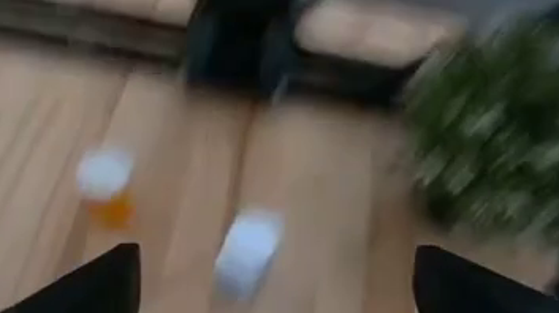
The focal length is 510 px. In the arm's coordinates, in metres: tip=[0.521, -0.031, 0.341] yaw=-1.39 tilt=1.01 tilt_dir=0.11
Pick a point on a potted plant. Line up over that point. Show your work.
Potted plant: at (531, 155)
Spot straight below the gripper: below the image
Gap right in the image ~ 0.209 m
Gap up in the image ~ 0.182 m
Image right, in the arm's axes = (cos(yaw), sin(yaw)) = (cos(-1.39), sin(-1.39)) = (0.180, -0.984)
Image up, in the arm's axes = (-sin(yaw), cos(yaw)) = (0.984, 0.180)
Move = gap right * image right + gap up * image up = 0.209 * (0.180, -0.984) + 0.182 * (0.984, 0.180) = (0.217, -0.173) m
Target = tip + move = (0.521, -0.031) + (0.217, -0.173) = (0.738, -0.204) m
Length of the move = sqrt(0.217**2 + (-0.173)**2) = 0.278 m
Lined up before the move (within 0.02 m)? 0.278 >= 0.02, so no
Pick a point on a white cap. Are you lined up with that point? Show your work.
White cap: at (102, 173)
Spot straight below the gripper: below the image
Gap right in the image ~ -0.100 m
Gap up in the image ~ 0.220 m
Image right, in the arm's axes = (cos(yaw), sin(yaw)) = (cos(-1.39), sin(-1.39)) = (0.180, -0.984)
Image up, in the arm's axes = (-sin(yaw), cos(yaw)) = (0.984, 0.180)
Move = gap right * image right + gap up * image up = -0.100 * (0.180, -0.984) + 0.220 * (0.984, 0.180) = (0.198, 0.138) m
Target = tip + move = (0.521, -0.031) + (0.198, 0.138) = (0.719, 0.107) m
Length of the move = sqrt(0.198**2 + 0.138**2) = 0.241 m
Lined up (within 0.02 m)? 0.241 >= 0.02, so no
